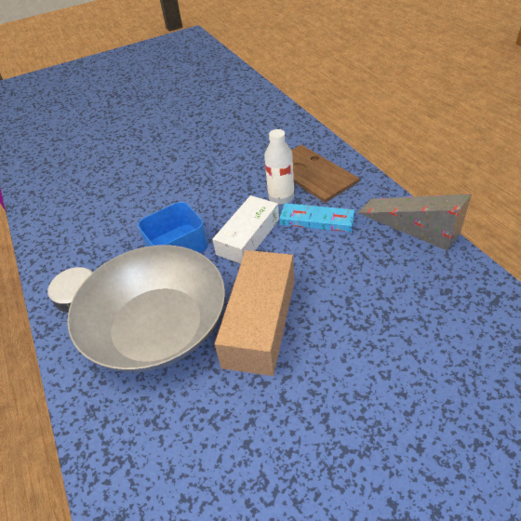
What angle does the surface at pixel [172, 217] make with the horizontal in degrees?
90°

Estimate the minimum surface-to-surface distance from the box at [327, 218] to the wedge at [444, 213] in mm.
12 mm

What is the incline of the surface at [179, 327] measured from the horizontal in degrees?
0°

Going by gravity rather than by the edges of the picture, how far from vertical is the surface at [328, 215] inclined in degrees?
90°

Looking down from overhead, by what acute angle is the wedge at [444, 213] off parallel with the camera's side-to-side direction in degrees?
40°

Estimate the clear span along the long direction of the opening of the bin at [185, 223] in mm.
102 mm

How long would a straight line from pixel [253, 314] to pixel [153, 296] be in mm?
224 mm

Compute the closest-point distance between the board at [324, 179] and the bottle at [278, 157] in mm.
21 mm

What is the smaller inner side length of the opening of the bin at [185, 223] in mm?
92 mm

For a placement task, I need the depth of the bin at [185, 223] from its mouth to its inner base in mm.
58 mm

